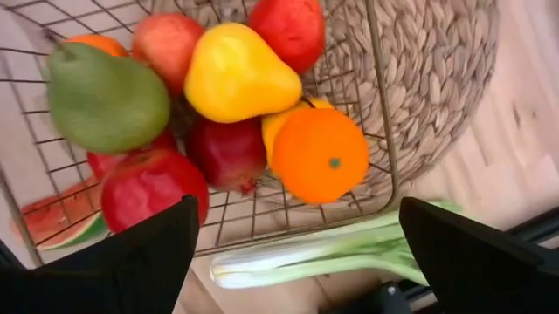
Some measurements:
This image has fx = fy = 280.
1. Estimate the distance from the camera to the orange at (319, 152). (Unit: cm) Format: JSON
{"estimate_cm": 19.5}
2. Estimate the distance from the camera to the green pear at (106, 97). (Unit: cm) Format: JSON
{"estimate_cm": 18.4}
3. Estimate the distance from the camera to the surface at (107, 139). (Unit: cm) Format: JSON
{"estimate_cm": 19.7}
4. Estimate the distance from the camera to the surface at (445, 101). (Unit: cm) Format: JSON
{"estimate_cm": 31.5}
5. Estimate the distance from the camera to the yellow pear at (237, 73). (Unit: cm) Format: JSON
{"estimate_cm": 20.0}
6. Estimate the distance from the camera to the surface at (106, 160). (Unit: cm) Format: JSON
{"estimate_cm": 24.8}
7. How far do you reckon the orange at (319, 152) is from the surface at (351, 58) in cm? Format: JSON
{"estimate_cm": 16.0}
